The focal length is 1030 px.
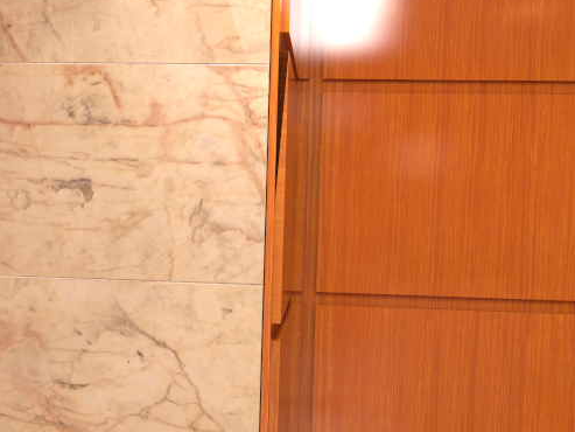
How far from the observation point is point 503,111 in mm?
3908

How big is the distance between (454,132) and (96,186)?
1.58m

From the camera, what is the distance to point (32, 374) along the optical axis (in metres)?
2.85

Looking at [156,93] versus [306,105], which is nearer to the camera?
[156,93]

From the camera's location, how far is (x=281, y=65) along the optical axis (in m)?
2.91

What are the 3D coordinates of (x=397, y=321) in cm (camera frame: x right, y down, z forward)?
(41, 40, 393)

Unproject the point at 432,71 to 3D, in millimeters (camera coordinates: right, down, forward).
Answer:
(528, -529, 3913)

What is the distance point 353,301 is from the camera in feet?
13.0

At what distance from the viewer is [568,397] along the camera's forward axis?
3913 millimetres

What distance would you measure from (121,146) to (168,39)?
1.04ft

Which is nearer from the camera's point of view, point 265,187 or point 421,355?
point 265,187

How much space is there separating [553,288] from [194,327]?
64.3 inches

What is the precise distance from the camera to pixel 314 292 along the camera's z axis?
396cm

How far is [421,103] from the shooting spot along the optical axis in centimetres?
392

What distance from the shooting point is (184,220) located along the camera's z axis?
283 cm

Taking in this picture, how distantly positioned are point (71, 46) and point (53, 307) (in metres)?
0.73

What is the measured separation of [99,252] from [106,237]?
0.15ft

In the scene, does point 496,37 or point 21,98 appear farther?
point 496,37

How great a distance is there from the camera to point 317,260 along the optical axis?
3936 millimetres

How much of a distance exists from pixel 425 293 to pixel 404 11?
1.05m

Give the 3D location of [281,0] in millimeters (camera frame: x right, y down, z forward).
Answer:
(-18, -586, 2860)
